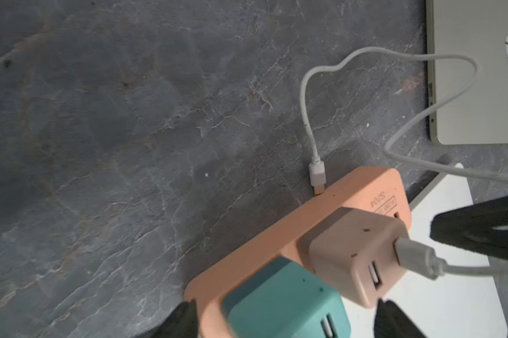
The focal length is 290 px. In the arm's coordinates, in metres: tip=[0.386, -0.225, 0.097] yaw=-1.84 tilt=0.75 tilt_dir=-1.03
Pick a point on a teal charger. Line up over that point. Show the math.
Teal charger: pixel (277, 332)
Spot straight below the gripper: (202, 248)
Offset right in the image ~ 0.006 m
Offset up in the image ~ -0.015 m
Image right, in the arm's axes = (cos(yaw), sin(yaw)) = (cos(-1.84), sin(-1.84)) = (-0.266, -0.964)
Image up, in the arm's axes = (-sin(yaw), cos(yaw)) = (0.964, -0.266)
Move = offset right * image right + offset up * image up = 0.006 * (-0.266, -0.964) + (-0.015) * (0.964, -0.266) = (-0.016, -0.002) m
Goal = tip + move = (0.386, -0.225) + (-0.016, -0.002) = (0.370, -0.227) m
Length of the move = sqrt((-0.016)**2 + (-0.002)**2) = 0.016 m
Lined up already (within 0.02 m)? 0.016 < 0.02, so yes
